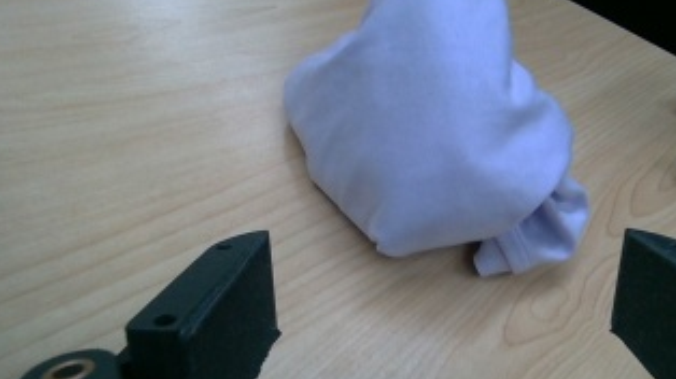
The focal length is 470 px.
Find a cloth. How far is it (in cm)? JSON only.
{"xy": [435, 134], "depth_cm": 16.2}
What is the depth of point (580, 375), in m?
0.179
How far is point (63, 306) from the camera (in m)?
0.156
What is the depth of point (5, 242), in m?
0.167
